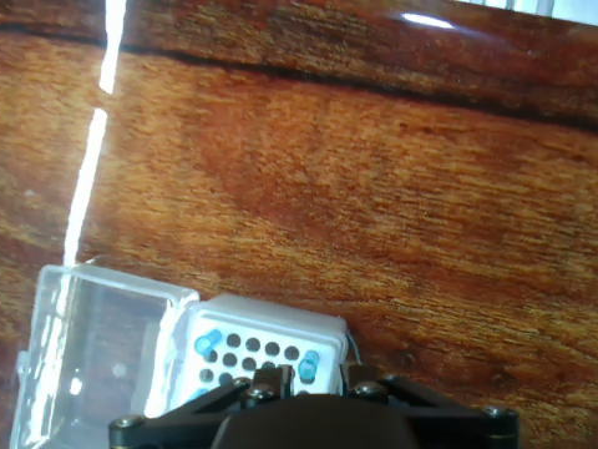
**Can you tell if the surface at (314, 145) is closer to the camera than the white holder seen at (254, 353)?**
No.

